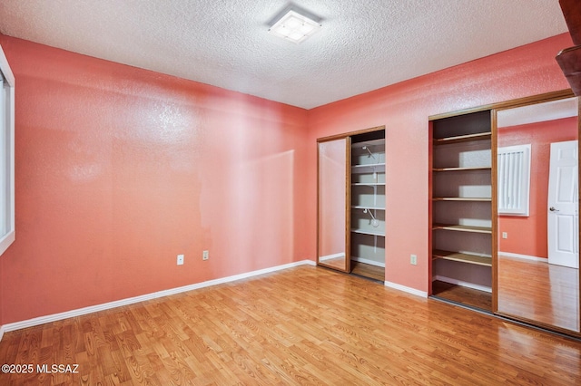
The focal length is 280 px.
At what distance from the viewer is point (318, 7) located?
2.21m

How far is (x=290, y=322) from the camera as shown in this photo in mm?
2752

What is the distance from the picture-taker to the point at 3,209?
224 centimetres

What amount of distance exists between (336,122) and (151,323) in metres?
3.62

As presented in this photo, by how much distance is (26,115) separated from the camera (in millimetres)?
2607

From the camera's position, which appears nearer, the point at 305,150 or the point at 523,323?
the point at 523,323

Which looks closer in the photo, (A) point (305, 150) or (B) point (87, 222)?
(B) point (87, 222)

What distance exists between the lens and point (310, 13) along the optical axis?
227 centimetres

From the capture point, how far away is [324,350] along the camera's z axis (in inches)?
89.9

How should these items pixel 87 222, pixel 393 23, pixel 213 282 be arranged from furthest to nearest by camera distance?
pixel 213 282 → pixel 87 222 → pixel 393 23

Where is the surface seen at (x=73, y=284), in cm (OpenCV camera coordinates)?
(-219, 93, 284)

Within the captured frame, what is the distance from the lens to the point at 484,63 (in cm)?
295

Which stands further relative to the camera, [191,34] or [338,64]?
[338,64]

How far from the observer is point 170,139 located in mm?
3434

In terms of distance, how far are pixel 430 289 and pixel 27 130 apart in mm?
4569

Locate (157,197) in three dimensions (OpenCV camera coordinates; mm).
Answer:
(-1579, 59, 3344)

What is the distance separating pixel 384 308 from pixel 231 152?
276 cm

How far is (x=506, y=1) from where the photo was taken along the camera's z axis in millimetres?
2104

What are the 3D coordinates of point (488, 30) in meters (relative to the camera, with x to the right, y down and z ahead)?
(1.73, -1.43, 2.46)

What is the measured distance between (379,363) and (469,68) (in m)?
3.08

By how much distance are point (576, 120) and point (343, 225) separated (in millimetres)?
2958

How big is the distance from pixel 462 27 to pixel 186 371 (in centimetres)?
354

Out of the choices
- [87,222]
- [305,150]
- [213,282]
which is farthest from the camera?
[305,150]
